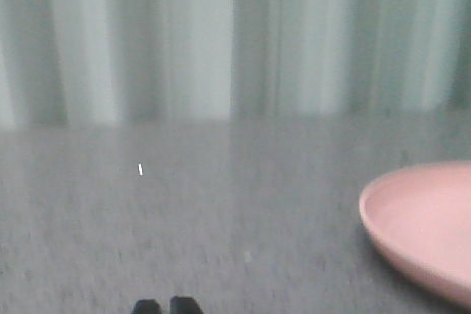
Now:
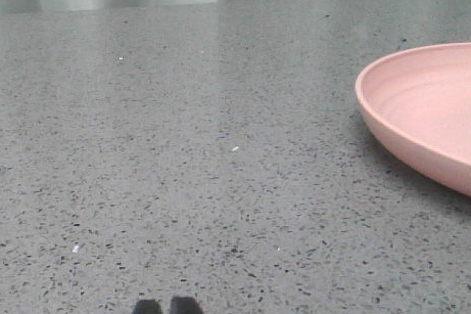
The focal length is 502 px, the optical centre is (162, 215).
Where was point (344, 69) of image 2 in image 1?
[349, 183]
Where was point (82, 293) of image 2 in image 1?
out of view
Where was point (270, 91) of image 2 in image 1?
[279, 203]
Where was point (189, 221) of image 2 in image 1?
out of view
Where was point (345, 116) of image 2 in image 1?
[351, 228]
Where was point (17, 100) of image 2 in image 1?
[43, 207]
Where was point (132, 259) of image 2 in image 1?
out of view
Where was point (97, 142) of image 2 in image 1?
[115, 248]
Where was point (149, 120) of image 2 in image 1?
[165, 227]
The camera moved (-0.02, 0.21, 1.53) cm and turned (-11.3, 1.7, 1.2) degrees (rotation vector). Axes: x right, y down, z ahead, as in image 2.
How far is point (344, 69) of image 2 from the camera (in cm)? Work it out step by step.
Match in image 1: (349, 183)
Lens distortion: small
Without the rotation = (349, 183) rotated by (11.3, -1.7, -1.2) degrees = (336, 78)
Shift in y = 78 - 69 = 9 px, too small to triangulate
Estimated depth ≈ 40.0 cm
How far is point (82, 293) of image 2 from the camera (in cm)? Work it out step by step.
Match in image 1: out of view, so can't triangulate
Estimated depth ≈ 19.8 cm
